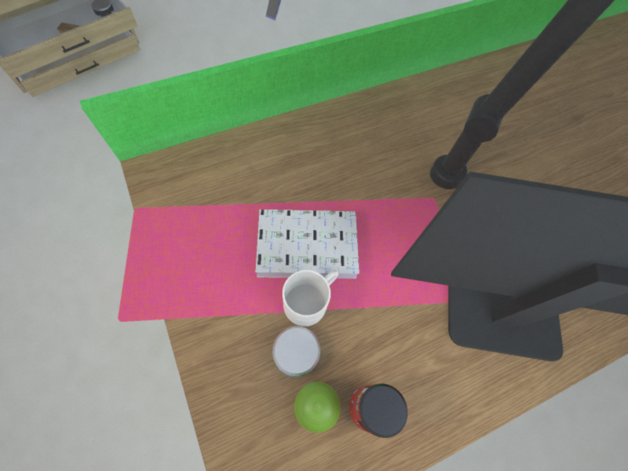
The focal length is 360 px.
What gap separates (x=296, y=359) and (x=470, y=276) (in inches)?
12.79

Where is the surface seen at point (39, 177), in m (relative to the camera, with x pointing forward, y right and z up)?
(1.542, -1.170, 0.249)

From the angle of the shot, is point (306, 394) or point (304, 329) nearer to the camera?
point (306, 394)

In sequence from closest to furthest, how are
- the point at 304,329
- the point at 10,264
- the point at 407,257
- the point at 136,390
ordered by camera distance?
the point at 407,257 < the point at 304,329 < the point at 136,390 < the point at 10,264

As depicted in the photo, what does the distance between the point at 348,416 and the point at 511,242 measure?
0.401m

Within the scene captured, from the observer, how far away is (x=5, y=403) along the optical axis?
3.900 ft

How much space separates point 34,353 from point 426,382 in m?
1.324

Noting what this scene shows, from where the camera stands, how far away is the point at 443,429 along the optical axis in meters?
0.632

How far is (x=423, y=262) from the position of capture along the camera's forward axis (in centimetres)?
55.9

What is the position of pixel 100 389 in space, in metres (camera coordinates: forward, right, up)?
(1.221, -0.722, -0.521)

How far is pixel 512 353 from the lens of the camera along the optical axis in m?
0.683

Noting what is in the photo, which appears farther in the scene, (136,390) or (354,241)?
(136,390)

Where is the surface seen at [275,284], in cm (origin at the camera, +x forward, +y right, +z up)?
(72.2, -7.8, -9.8)

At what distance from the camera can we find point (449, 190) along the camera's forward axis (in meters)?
0.839

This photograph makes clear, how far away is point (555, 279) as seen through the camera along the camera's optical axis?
1.776 feet

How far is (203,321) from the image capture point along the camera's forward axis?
0.685 metres

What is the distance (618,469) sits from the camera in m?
1.210

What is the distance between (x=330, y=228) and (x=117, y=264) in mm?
1040

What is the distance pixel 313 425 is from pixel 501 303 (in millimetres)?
436

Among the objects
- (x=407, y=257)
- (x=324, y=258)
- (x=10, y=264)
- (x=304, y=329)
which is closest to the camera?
(x=407, y=257)

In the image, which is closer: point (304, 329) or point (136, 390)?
point (304, 329)

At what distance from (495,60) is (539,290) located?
0.761 metres

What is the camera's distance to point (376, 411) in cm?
53.8
